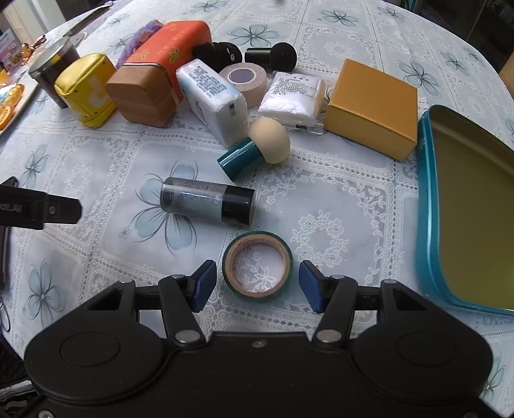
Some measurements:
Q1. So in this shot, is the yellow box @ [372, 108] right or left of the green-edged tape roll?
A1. right

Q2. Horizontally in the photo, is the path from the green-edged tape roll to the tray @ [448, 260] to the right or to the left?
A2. right

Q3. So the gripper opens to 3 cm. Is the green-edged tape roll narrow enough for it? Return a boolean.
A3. false

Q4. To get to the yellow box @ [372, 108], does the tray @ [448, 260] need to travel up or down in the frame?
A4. up

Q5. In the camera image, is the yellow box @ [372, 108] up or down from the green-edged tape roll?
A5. up

